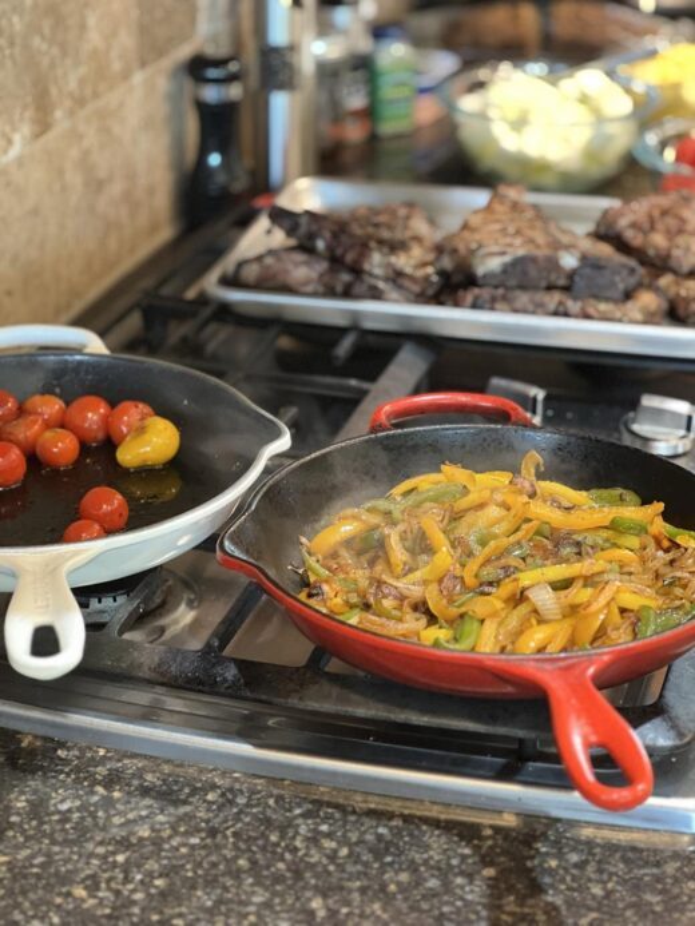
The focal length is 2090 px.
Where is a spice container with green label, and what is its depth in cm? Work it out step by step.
Pixel: (393, 82)
Edge pixels: (392, 26), (393, 134)
Size in the image = √((393 − 392)² + (134 − 26)²) = 108 px
True size ≈ 13.5 cm
Distance = focal length × true size / size in the image = 2090 × 13.5 / 108 = 261.2 cm
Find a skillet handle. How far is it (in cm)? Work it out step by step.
Pixel: (448, 406)
Edge pixels: (374, 410), (521, 408)
Size in the image = √((521 − 374)² + (410 − 408)²) = 147 px
True size ≈ 11.6 cm
Distance = focal length × true size / size in the image = 2090 × 11.6 / 147 = 164.9 cm
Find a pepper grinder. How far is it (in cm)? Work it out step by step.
Pixel: (215, 138)
Edge pixels: (213, 217), (219, 56)
Size in the image = √((219 − 213)² + (217 − 56)²) = 161 px
True size ≈ 17.5 cm
Distance = focal length × true size / size in the image = 2090 × 17.5 / 161 = 227.2 cm
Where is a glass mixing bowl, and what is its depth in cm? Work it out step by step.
Pixel: (541, 132)
Edge pixels: (453, 119), (632, 146)
Size in the image = √((632 − 453)² + (146 − 119)²) = 181 px
True size ≈ 20.4 cm
Distance = focal length × true size / size in the image = 2090 × 20.4 / 181 = 235.6 cm
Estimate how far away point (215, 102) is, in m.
2.244
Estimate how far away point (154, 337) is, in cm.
198.4
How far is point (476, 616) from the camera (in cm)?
146.2
